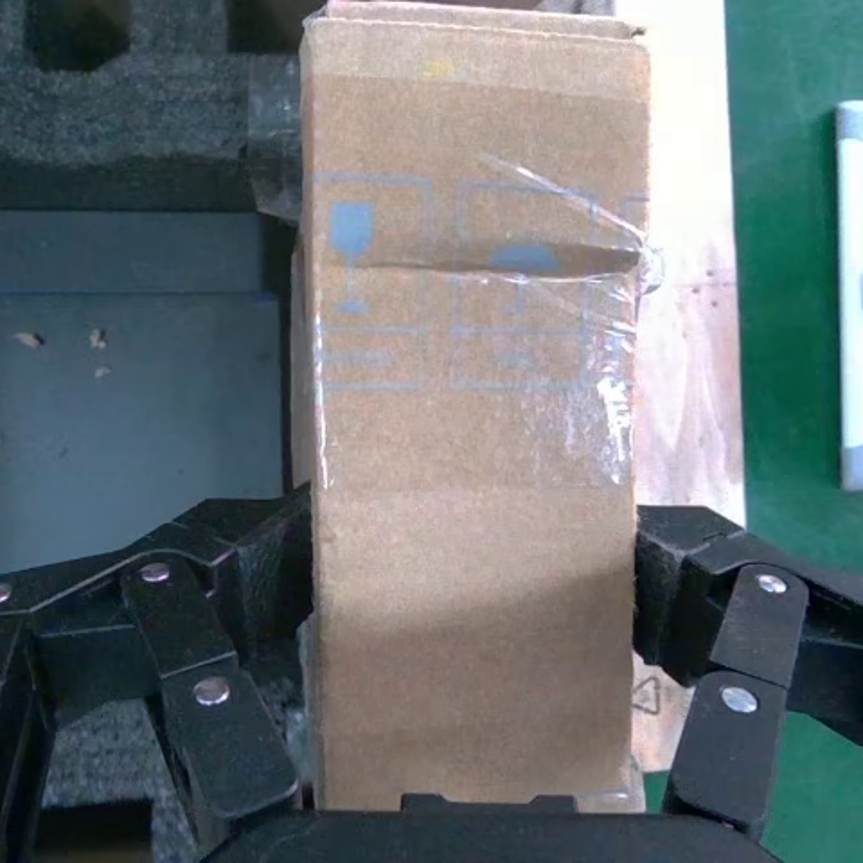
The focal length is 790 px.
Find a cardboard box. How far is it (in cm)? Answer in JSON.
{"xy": [475, 106], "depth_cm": 11.8}
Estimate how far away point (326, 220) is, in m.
0.12
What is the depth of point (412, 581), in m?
0.12
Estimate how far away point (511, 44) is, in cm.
11.8
